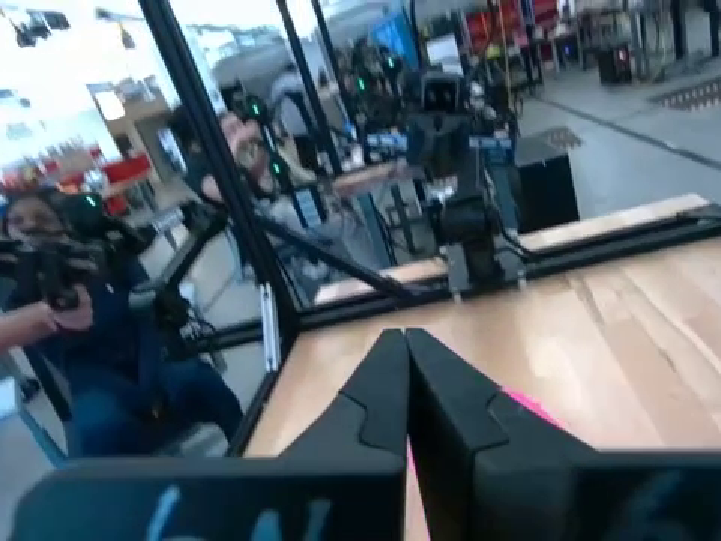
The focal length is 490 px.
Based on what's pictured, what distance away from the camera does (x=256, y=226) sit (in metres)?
0.80

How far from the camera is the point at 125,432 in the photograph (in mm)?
1393

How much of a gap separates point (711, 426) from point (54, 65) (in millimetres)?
4877

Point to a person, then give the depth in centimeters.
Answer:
(108, 343), 149.7 centimeters

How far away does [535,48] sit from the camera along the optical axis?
4.66 metres

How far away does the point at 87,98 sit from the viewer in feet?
13.57

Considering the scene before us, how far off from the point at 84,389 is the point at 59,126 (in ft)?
11.20

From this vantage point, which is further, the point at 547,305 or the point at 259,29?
the point at 259,29

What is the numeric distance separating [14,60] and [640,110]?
500.2 centimetres

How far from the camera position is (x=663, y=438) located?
448 mm

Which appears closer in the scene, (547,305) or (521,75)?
(547,305)

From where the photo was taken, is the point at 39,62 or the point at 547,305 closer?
the point at 547,305

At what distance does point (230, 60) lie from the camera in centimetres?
387.0

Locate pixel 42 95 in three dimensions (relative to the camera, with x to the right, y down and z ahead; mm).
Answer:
(-2582, -1423, 3943)

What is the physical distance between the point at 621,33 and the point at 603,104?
0.86 metres

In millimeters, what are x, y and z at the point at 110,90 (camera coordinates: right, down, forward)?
(-2176, -1563, 4228)

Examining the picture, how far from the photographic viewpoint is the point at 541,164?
214.4 centimetres

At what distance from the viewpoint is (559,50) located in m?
4.70
